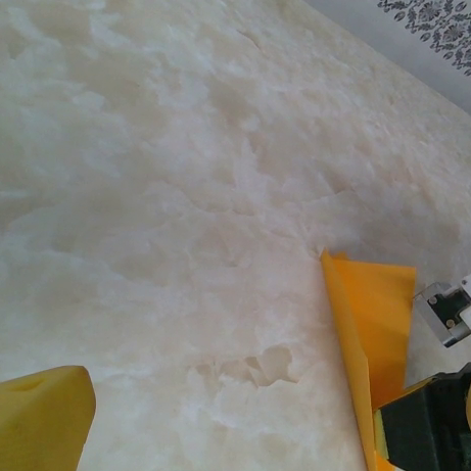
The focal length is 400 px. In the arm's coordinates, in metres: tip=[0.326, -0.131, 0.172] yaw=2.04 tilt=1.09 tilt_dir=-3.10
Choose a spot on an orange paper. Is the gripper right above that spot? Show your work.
Orange paper: at (371, 295)
Spot straight below the gripper: (88, 420)
Gap right in the picture ~ 0.192 m
Gap up in the picture ~ 0.103 m
Picture right, in the arm's axes = (cos(yaw), sin(yaw)) = (cos(2.04), sin(2.04)) = (-0.452, 0.892)
Picture up, in the arm's axes = (-sin(yaw), cos(yaw)) = (-0.892, -0.452)
Move = gap right * picture right + gap up * picture up = 0.192 * (-0.452, 0.892) + 0.103 * (-0.892, -0.452) = (-0.179, 0.125) m
Target = tip + move = (0.326, -0.131) + (-0.179, 0.125) = (0.147, -0.006) m
Distance to move = sqrt((-0.179)**2 + 0.125**2) = 0.218 m
Lined up (within 0.02 m)? 0.218 >= 0.02, so no
